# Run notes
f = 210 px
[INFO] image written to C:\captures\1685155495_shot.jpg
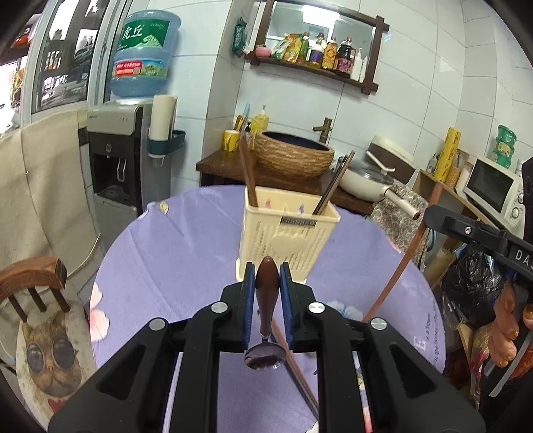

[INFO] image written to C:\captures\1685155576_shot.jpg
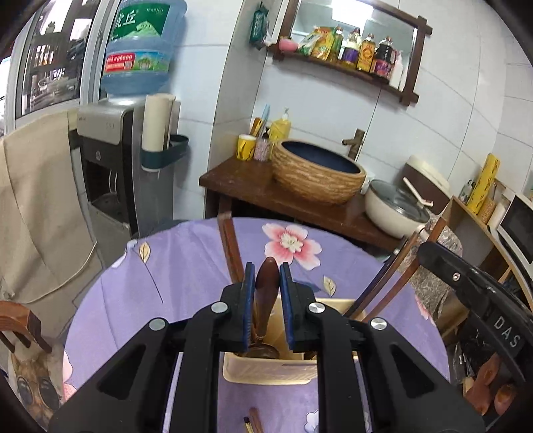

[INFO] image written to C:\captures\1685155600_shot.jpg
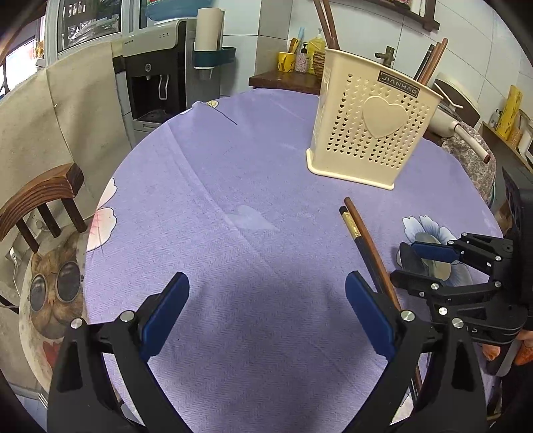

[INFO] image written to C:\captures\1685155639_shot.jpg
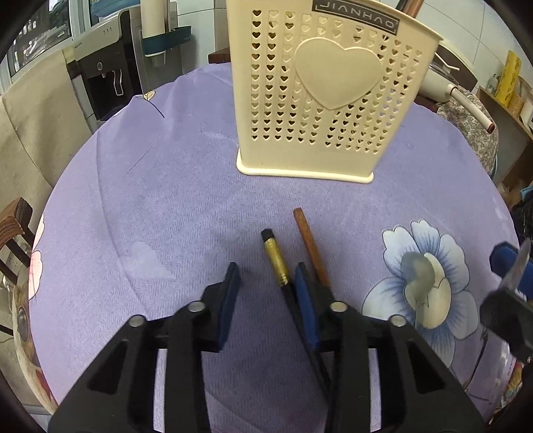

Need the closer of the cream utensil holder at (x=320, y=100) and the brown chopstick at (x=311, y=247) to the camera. The cream utensil holder
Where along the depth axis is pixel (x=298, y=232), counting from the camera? 147 mm
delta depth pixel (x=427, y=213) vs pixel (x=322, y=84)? 56 mm
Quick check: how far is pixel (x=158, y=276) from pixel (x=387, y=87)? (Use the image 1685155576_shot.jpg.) 1088 mm
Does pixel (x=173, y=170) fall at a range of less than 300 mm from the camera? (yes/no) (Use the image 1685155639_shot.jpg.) Yes
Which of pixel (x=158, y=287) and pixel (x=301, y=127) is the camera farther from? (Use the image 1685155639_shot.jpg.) Pixel (x=301, y=127)
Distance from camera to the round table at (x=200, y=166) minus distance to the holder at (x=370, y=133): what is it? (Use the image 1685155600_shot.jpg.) 41 mm
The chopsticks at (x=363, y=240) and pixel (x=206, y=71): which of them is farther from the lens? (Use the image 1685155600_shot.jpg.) Pixel (x=206, y=71)
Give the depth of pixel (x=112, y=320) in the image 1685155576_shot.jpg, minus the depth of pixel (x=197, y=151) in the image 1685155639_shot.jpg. 35 mm
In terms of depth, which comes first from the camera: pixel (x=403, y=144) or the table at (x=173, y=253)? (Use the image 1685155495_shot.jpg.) The table at (x=173, y=253)
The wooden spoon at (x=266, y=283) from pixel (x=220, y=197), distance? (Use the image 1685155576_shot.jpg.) 673 mm
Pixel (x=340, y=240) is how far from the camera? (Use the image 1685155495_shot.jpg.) 523 mm
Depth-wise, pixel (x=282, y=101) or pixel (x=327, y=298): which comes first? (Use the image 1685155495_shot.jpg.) Pixel (x=327, y=298)
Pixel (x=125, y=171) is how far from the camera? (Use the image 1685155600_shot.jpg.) 227 mm
